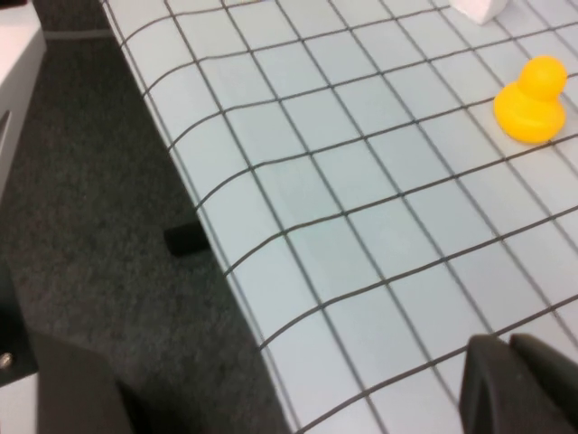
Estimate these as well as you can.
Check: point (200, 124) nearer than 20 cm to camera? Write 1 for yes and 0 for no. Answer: 0
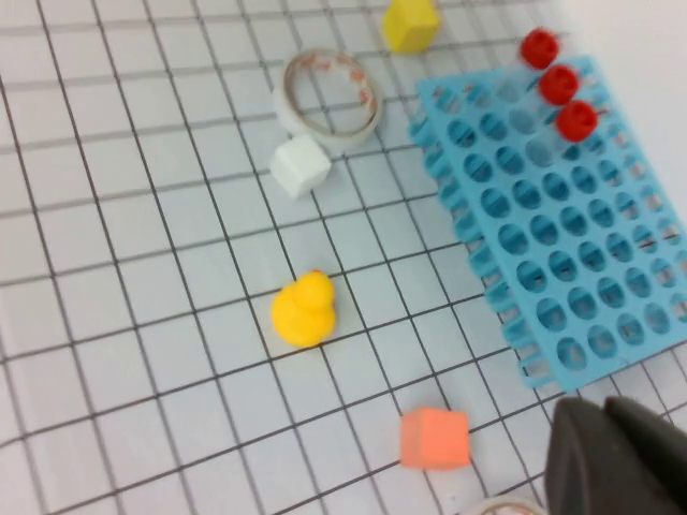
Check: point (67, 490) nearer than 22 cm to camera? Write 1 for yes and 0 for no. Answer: 0
